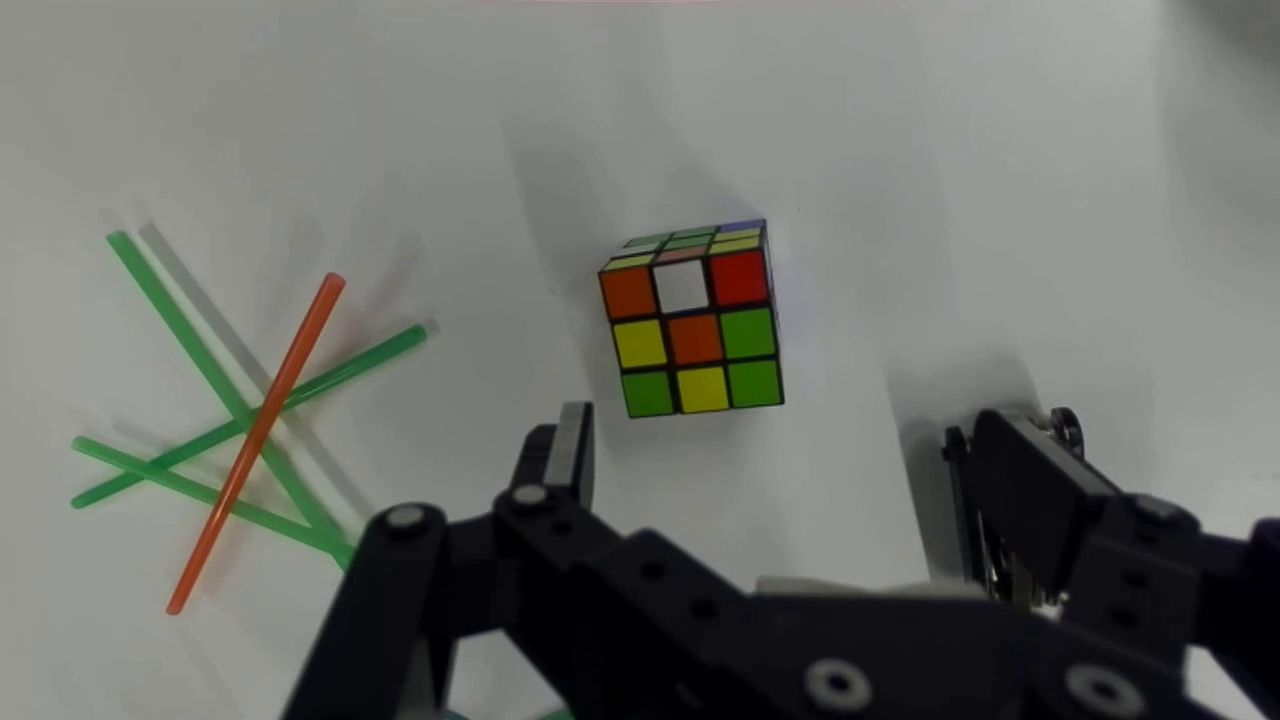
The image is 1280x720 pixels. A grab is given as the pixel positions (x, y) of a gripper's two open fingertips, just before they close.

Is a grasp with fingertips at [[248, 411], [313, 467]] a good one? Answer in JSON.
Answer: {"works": true}

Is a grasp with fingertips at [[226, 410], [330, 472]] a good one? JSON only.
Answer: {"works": true}

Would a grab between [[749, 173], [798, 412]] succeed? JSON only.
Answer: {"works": true}

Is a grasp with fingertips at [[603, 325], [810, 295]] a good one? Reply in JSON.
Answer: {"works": true}

